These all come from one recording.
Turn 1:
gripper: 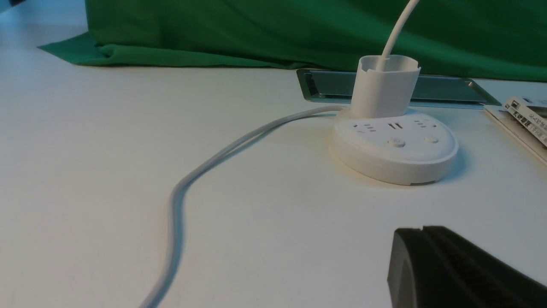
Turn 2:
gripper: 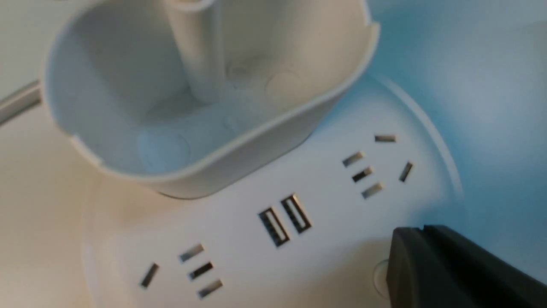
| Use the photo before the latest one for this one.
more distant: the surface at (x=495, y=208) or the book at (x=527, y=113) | The book at (x=527, y=113) |
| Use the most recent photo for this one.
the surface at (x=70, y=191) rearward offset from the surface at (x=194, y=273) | 0.025 meters |
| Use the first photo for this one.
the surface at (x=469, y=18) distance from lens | 0.581 meters |
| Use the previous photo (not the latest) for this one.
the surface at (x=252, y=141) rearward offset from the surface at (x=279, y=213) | 0.092 meters |
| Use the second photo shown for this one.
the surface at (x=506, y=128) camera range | 0.162 meters |
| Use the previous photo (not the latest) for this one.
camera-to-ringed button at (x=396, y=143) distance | 0.390 meters |
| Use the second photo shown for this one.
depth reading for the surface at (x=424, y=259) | 0.097 meters |
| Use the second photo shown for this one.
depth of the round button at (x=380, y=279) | 0.123 meters |
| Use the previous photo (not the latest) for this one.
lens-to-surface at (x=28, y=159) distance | 0.376 meters |
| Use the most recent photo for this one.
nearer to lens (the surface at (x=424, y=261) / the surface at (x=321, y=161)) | The surface at (x=424, y=261) |
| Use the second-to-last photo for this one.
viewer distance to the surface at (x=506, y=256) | 0.319 meters |
